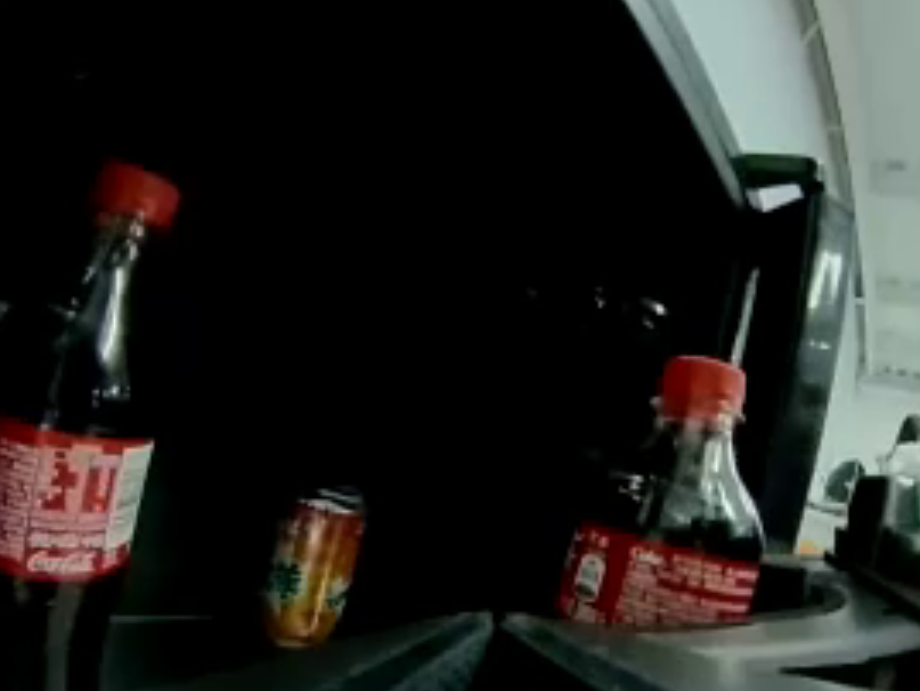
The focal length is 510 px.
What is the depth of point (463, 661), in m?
0.096
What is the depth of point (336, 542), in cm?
33.7
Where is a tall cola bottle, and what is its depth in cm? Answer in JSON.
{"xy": [46, 473], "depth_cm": 11.4}
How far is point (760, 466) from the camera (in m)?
0.245
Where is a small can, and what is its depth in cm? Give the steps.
Location: (309, 569)
Endpoints: (270, 560), (351, 578)
Apparent size = sqrt((351 - 270)**2 + (578 - 560)**2) = 83 px
Actual size ~ 5.6 cm
Depth = focal length * actual size / apparent size = 510 * 5.6 / 83 = 34.4 cm
